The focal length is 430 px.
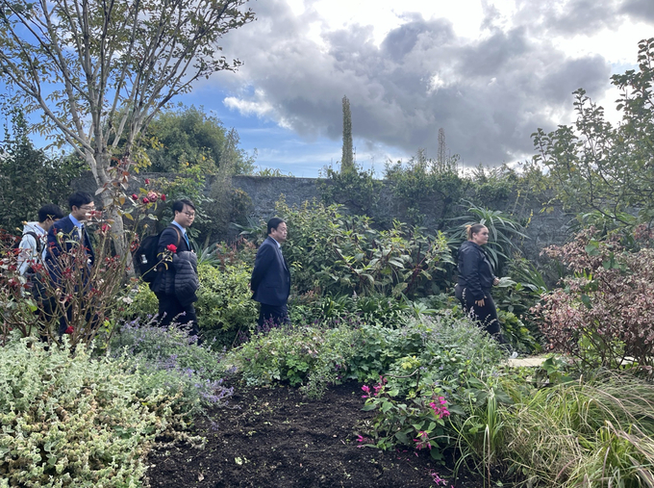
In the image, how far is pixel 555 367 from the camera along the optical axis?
3.25 m

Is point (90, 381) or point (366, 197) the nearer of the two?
point (90, 381)

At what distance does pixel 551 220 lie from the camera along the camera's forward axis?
978 centimetres

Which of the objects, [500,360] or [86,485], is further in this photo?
[500,360]

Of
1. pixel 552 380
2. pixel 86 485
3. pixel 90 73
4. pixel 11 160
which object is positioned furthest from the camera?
pixel 11 160

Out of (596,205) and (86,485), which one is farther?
(596,205)

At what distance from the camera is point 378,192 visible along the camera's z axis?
9734 millimetres

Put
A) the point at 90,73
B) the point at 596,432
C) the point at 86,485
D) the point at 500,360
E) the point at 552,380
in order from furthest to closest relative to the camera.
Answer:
the point at 90,73 → the point at 500,360 → the point at 552,380 → the point at 596,432 → the point at 86,485

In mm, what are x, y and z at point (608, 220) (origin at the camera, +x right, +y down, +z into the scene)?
(2541, -209, 3898)

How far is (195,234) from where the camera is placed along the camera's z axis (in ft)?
28.2

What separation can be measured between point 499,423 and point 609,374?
4.60 ft

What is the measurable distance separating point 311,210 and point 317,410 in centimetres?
613

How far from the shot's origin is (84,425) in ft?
7.70

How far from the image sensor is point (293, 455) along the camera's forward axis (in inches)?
99.8

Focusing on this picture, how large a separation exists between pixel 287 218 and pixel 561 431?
6.11 metres

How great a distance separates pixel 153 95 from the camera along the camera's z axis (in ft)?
23.4

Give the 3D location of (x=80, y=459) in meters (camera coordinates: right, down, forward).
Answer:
(-1.22, 1.07, 2.14)

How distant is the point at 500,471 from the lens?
2.57m

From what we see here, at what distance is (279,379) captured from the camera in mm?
3678

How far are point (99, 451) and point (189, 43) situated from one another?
6.74 m

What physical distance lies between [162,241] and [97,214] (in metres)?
1.40

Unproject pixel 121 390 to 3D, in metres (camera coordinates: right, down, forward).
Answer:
(-1.27, 0.90, 2.67)

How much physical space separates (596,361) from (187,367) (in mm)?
3440
